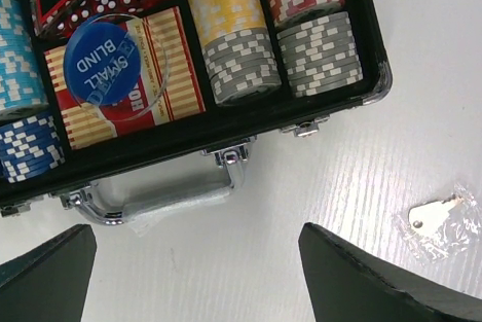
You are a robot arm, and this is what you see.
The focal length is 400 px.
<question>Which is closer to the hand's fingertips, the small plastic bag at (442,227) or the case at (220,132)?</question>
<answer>The case</answer>
